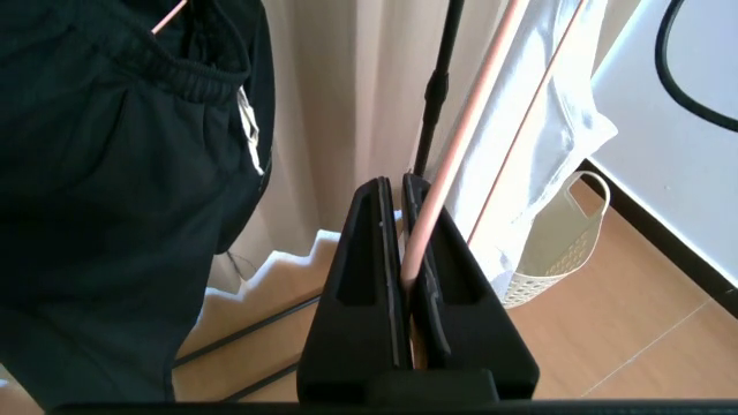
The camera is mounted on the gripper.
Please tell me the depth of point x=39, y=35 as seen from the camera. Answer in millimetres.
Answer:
254 millimetres.
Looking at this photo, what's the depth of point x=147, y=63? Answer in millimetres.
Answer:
It's 309 millimetres away.
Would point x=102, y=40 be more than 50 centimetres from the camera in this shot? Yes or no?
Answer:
no
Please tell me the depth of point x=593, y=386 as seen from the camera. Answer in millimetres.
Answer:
Point x=593, y=386 sits about 1084 millimetres away.
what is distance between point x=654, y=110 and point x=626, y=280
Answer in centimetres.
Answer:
It comes to 58.0 centimetres.
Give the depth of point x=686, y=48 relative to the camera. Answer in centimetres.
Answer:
Estimated at 107.5 centimetres.
